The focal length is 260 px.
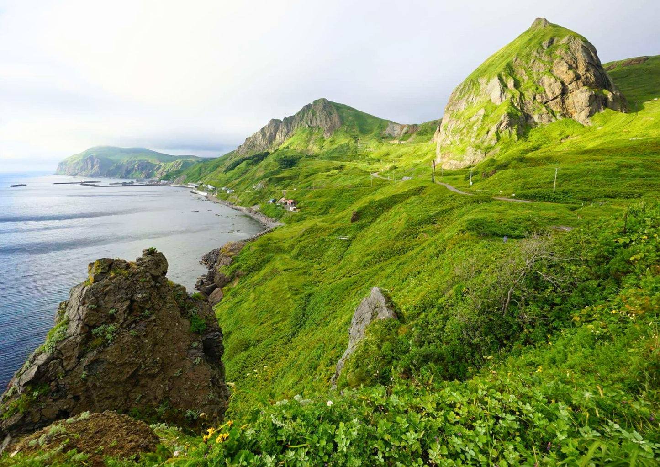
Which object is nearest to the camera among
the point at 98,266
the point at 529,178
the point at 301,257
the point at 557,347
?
the point at 557,347

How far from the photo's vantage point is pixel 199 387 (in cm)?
1427

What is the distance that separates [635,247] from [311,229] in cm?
6901

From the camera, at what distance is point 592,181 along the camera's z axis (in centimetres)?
6212

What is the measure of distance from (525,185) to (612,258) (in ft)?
233

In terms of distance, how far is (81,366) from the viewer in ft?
41.3

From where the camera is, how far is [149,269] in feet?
54.2

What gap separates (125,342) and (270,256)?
5225 cm

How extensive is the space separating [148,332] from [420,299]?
17.9m

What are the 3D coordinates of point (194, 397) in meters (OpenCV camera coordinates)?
(-7.23, 8.75, 13.82)

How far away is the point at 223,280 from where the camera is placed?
6125 centimetres

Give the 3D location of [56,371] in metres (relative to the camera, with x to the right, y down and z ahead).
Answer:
(-12.79, 6.47, 12.15)

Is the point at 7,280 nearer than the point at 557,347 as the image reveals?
No

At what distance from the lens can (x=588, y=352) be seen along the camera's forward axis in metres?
8.30

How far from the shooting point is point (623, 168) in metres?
63.8

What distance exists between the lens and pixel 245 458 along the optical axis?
4379 mm

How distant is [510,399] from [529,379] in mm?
1517

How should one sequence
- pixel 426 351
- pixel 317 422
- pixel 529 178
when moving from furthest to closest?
pixel 529 178 > pixel 426 351 > pixel 317 422

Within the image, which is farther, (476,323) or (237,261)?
(237,261)

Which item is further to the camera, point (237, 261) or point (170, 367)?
point (237, 261)

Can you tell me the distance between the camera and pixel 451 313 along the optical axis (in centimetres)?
1529

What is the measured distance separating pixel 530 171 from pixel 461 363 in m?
88.4

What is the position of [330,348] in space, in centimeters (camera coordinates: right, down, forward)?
(0, 1035, 2336)
